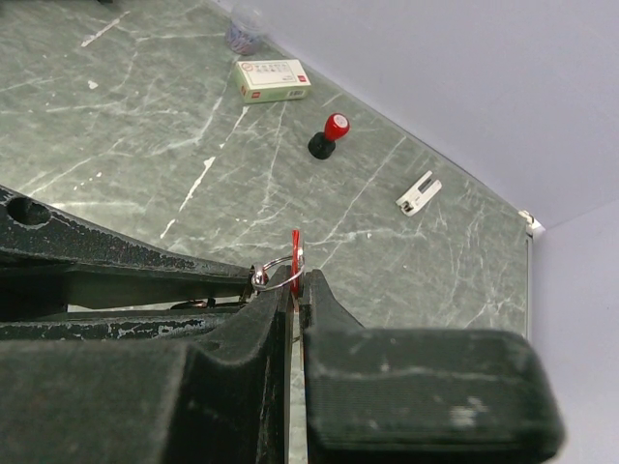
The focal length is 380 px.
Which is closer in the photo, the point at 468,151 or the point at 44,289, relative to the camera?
the point at 44,289

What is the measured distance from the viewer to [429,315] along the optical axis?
58.8cm

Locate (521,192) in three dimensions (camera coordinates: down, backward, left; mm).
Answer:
(-76, -786, -426)

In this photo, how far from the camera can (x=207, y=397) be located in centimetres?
3.8

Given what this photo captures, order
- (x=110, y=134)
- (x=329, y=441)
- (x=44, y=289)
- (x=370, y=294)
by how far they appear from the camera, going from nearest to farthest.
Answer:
1. (x=329, y=441)
2. (x=44, y=289)
3. (x=110, y=134)
4. (x=370, y=294)

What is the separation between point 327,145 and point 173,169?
0.766 ft

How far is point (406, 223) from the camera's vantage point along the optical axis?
2.113 feet

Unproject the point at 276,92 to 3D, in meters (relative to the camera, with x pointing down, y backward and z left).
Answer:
(-0.216, -0.599, 0.064)

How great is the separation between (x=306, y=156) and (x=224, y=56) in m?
0.212

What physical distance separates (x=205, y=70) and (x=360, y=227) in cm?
34.4

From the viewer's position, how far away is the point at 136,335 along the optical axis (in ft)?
0.356

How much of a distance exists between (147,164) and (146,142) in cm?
3.4

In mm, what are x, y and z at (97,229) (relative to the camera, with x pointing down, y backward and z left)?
(0, -112, 65)

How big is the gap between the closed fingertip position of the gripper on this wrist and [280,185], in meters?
0.424

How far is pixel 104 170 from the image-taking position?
45.8 centimetres

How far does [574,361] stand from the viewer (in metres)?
0.622

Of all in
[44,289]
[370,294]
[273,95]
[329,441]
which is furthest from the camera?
[273,95]

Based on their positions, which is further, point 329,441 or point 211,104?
point 211,104

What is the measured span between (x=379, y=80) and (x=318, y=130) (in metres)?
0.166

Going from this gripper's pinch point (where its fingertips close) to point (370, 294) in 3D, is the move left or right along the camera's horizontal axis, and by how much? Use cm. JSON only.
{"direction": "right", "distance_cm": 8.2}

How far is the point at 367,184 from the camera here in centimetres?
64.0

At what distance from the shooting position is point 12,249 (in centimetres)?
9.9

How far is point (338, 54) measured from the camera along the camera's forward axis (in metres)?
0.684

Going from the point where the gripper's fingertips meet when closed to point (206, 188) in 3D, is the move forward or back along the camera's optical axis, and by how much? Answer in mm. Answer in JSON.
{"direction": "forward", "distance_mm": 358}

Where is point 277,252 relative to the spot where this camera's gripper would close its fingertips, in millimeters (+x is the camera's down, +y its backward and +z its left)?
(15, -367, 51)

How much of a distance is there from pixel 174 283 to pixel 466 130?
0.707 m

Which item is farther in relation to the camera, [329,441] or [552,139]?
[552,139]
